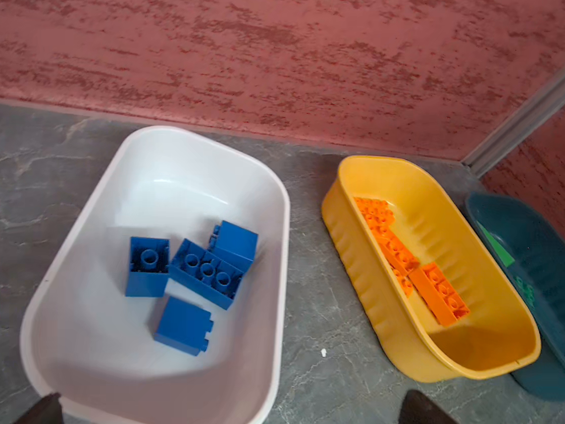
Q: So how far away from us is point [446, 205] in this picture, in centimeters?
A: It's roughly 46.7 centimeters from the lens.
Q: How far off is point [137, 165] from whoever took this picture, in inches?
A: Somewhere near 12.5 inches.
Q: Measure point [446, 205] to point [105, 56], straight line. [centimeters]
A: Roughly 44.4 centimeters.
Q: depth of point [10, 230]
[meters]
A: Looks like 0.262 meters.
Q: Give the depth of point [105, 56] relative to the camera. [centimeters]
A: It's about 36.2 centimeters away.
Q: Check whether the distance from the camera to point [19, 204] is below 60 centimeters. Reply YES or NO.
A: YES
